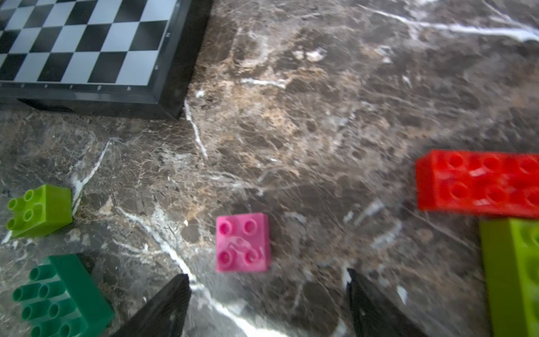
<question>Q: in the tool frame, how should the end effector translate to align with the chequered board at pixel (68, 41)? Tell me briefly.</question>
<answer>20.0 cm left and 11.4 cm up.</answer>
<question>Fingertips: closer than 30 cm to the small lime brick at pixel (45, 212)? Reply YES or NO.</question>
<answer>YES</answer>
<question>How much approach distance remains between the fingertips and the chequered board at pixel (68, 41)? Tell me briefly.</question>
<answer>Looks like 15.9 cm.</answer>
